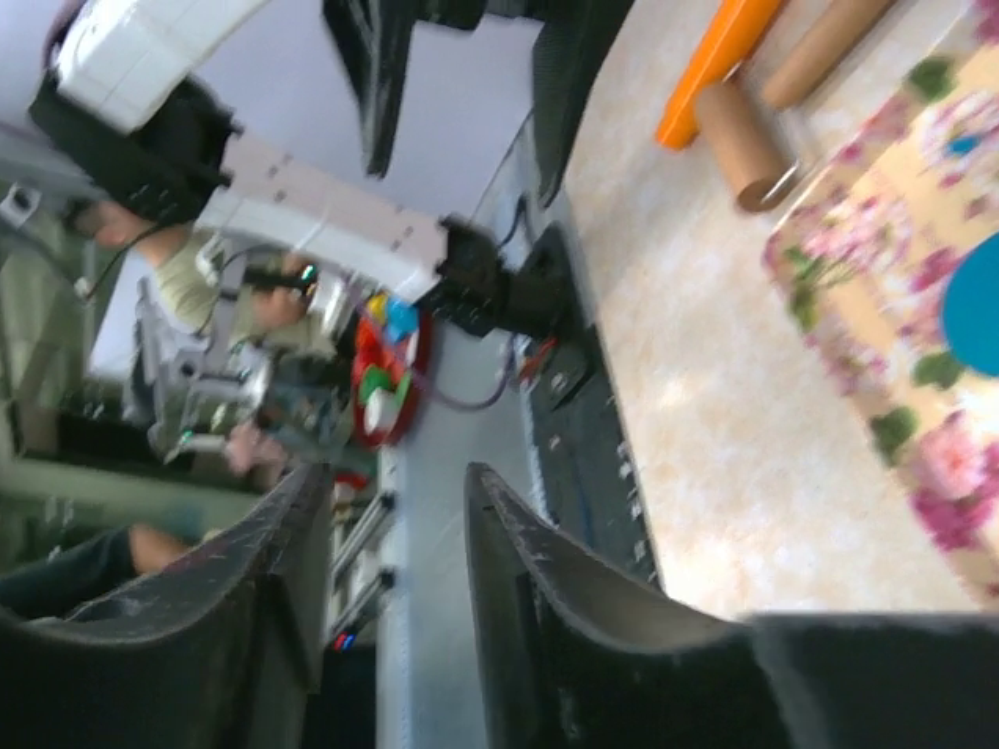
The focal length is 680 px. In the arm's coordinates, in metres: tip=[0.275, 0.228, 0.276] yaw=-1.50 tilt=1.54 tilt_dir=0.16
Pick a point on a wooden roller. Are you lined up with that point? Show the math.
Wooden roller: at (827, 40)
Going straight down, the gripper lands: right of the image
Offset right in the image ≈ 0.028 m (measured in the arm's xy plane; from this camera angle, the point appears left of the landing spot)
Offset up in the image ≈ 0.307 m
Image right, in the arm's axes = (cos(yaw), sin(yaw)) = (cos(-1.50), sin(-1.50)) = (0.071, -0.997)
Image up, in the arm's axes = (-sin(yaw), cos(yaw)) = (0.997, 0.071)
Move = offset right × image right + offset up × image up = 0.028 × (0.071, -0.997) + 0.307 × (0.997, 0.071) = (0.308, -0.006) m
Goal = tip + move = (0.275, 0.228) + (0.308, -0.006) = (0.583, 0.222) m
Distance to move = √(0.308² + (-0.006)²) = 0.308 m
Lined up (within 0.02 m)? 0.308 ≥ 0.02, so no
